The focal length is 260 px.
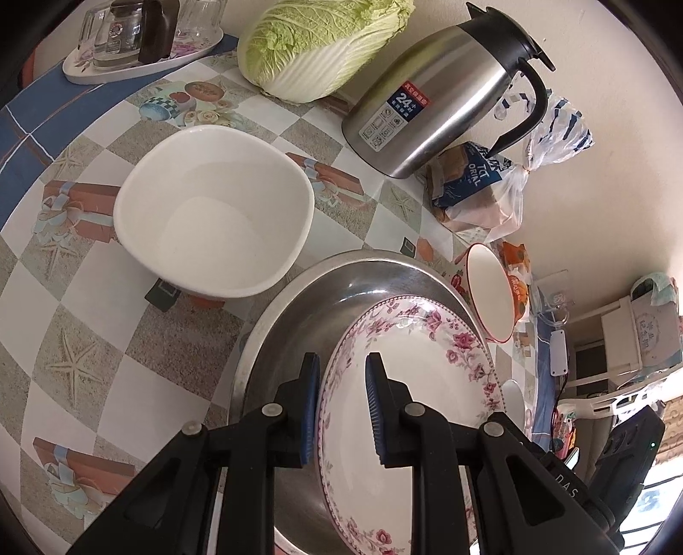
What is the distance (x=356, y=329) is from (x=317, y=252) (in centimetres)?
10.8

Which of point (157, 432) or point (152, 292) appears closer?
point (157, 432)

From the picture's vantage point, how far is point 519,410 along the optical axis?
253 millimetres

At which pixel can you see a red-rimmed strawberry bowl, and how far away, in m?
[491,294], 0.274 m

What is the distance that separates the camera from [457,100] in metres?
0.204

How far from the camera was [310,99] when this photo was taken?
24.7cm

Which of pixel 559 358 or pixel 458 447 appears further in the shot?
pixel 559 358

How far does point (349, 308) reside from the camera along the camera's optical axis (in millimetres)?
166

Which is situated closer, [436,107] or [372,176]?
[436,107]

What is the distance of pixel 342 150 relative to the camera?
0.282 metres

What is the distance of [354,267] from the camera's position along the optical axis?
16.4cm

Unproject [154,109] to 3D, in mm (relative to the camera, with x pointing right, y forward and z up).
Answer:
(-187, 163, 186)

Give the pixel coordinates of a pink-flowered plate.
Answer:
(410, 384)

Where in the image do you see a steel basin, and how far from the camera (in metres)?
(299, 307), 0.138 metres

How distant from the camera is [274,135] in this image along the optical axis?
233 mm

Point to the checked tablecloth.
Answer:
(106,341)

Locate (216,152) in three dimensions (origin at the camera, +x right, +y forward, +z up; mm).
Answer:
(-84, 143, 95)

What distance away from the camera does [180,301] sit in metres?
0.151

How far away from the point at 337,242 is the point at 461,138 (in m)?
0.293

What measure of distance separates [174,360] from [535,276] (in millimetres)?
740

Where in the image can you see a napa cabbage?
(316, 42)

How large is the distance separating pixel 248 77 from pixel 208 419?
0.343 meters

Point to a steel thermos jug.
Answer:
[435,98]
